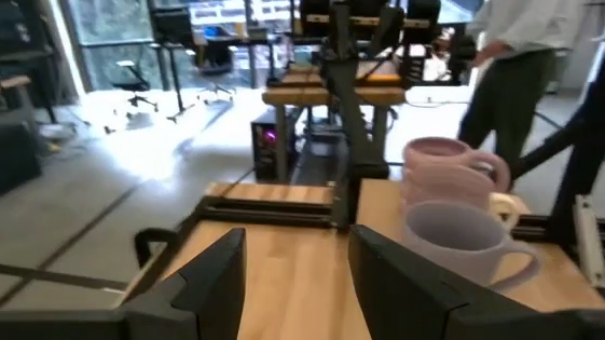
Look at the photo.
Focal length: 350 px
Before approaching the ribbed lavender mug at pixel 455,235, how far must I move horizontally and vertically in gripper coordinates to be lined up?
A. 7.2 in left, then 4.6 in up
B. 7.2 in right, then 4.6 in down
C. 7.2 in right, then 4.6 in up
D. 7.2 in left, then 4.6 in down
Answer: B
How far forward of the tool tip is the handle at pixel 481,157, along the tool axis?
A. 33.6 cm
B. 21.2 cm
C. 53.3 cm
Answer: A
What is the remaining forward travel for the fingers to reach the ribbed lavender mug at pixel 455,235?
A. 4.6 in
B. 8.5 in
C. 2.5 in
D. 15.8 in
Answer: B
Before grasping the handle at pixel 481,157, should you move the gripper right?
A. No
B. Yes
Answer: B
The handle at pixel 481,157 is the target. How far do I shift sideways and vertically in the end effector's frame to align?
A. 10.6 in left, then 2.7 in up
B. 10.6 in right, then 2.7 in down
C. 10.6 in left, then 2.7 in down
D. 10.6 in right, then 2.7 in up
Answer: B
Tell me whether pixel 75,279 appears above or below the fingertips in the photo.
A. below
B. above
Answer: A
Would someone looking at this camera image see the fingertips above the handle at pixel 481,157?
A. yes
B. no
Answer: B
